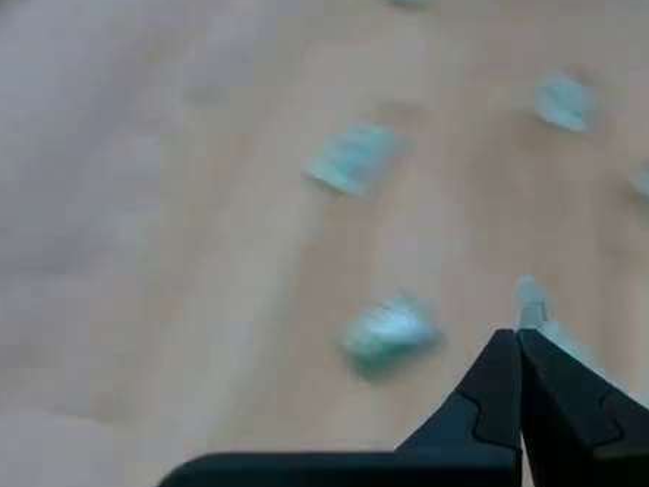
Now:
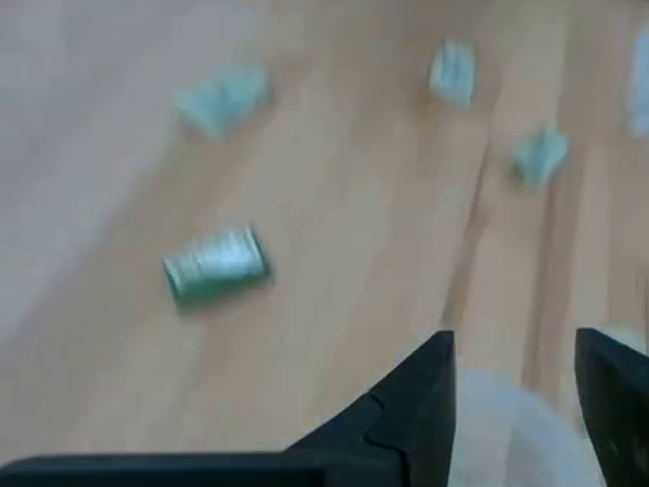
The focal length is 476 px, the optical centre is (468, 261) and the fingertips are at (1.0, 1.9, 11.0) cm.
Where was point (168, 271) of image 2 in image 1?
[349, 343]
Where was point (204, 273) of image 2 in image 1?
[380, 340]
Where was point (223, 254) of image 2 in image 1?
[394, 322]
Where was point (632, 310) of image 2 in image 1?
out of view
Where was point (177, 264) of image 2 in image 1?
[352, 336]
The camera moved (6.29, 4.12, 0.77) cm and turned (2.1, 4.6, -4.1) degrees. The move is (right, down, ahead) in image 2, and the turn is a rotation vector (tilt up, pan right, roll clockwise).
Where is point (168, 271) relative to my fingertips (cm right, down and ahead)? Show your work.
Match in image 1: (349, 343)
Lens distortion: small
Without the rotation = (349, 343) rotated by (-2.1, -4.6, 4.1) degrees = (300, 353)
Parallax in x = 300 - 168 = 132 px
Pixels from centre = 300 - 468 = -168 px
Depth = (focal length * move right - pixels from centre * move ahead) / parallax = (476 * 6.29 - (-168) * 0.77) / 132 = (2994.04 - (-129.36)) / 132 = 3123.4 / 132 = 23.7 cm
Right of the camera = (x - centre x) * depth / focal length = (168 - 468) * 23.7 / 476 = -14.9 cm
Down from the camera = (y - centre y) * depth / focal length = (271 - 261) * 23.7 / 476 = 0.5 cm
From the fingertips = (right, down, depth) - fingertips = (-14.9, 0.5, 23.7) - (1.0, 1.9, 11.0) = (-15.9, -1.4, 12.7) cm
Between the fingers? no
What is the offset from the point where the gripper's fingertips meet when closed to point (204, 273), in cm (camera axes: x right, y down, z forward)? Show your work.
Match in image 1: (380, 340)
Lens distortion: small
Without the rotation = (380, 340) rotated by (-2.1, -4.6, 4.1) degrees = (333, 352)
Parallax in x = 333 - 204 = 129 px
Pixels from centre = 333 - 468 = -135 px
Depth = (focal length * move right - pixels from centre * move ahead) / parallax = (476 * 6.29 - (-135) * 0.77) / 129 = (2994.04 - (-103.95)) / 129 = 3097.99 / 129 = 24.0 cm
Right of the camera = (x - centre x) * depth / focal length = (204 - 468) * 24.0 / 476 = -13.3 cm
Down from the camera = (y - centre y) * depth / focal length = (273 - 261) * 24.0 / 476 = 0.6 cm
From the fingertips = (right, down, depth) - fingertips = (-13.3, 0.6, 24.0) - (1.0, 1.9, 11.0) = (-14.3, -1.3, 13.0) cm
Between the fingers? no
